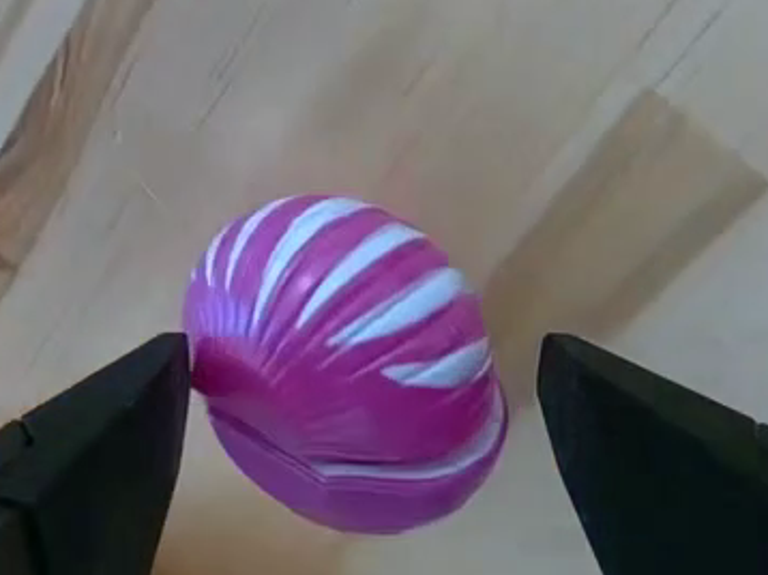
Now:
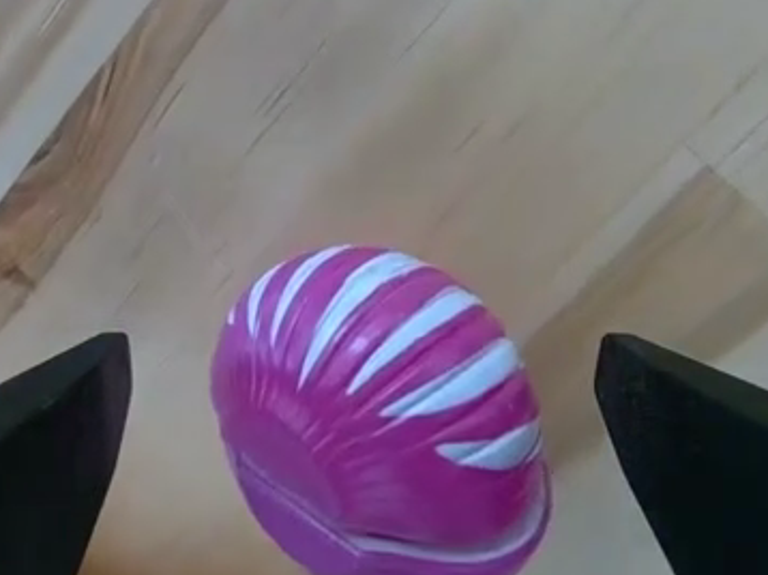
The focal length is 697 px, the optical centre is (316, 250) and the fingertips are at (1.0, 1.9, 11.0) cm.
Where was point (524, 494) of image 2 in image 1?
[478, 408]
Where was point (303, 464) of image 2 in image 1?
[262, 398]
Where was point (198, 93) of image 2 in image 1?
[150, 68]
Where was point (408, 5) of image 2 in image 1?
out of view
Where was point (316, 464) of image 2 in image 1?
[274, 397]
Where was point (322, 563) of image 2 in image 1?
[292, 493]
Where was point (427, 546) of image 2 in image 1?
[390, 465]
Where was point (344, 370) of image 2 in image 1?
[292, 308]
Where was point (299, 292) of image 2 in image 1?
[247, 244]
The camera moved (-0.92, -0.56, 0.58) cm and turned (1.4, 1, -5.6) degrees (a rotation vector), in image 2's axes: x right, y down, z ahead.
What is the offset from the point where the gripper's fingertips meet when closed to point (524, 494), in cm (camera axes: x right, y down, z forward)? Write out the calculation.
Same point in image 1: (478, 408)
Lens distortion: small
With the camera's turn undone = (478, 408) rotated by (-1.4, -1, 5.6) degrees = (449, 440)
Parallax in x = 449 - 524 = -75 px
Pixels from centre = 449 - 316 = 133 px
Depth = (focal length × move right - pixels from centre × move ahead) / parallax = (697 × (-0.92) - 133 × 0.58) / (-75) = (-641.24 - 77.14) / (-75) = -718.38 / (-75) = 9.6 cm
Right of the camera = (x - centre x) × depth / focal length = (524 - 316) × 9.6 / 697 = 2.9 cm
Down from the camera = (y - centre y) × depth / focal length = (494 - 250) × 9.6 / 697 = 3.4 cm
From the fingertips = (right, down, depth) - fingertips = (2.9, 3.4, 9.6) - (1.0, 1.9, 11.0) = (1.9, 1.5, -1.4) cm
Between the fingers? yes
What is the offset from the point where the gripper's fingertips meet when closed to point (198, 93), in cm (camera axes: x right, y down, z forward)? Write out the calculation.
Same point in image 1: (150, 68)
Lens distortion: small
With the camera's turn undone = (150, 68) rotated by (-1.4, -1, 5.6) degrees = (156, 70)
Parallax in x = 156 - 198 = -42 px
Pixels from centre = 156 - 316 = -160 px
Depth = (focal length × move right - pixels from centre × move ahead) / parallax = (697 × (-0.92) - (-160) × 0.58) / (-42) = (-641.24 - (-92.8)) / (-42) = -548.44 / (-42) = 13.1 cm
Right of the camera = (x - centre x) × depth / focal length = (198 - 316) × 13.1 / 697 = -2.2 cm
Down from the camera = (y - centre y) × depth / focal length = (93 - 250) × 13.1 / 697 = -3.0 cm
From the fingertips = (right, down, depth) - fingertips = (-2.2, -3.0, 13.1) - (1.0, 1.9, 11.0) = (-3.2, -4.9, 2.1) cm
Between the fingers? no
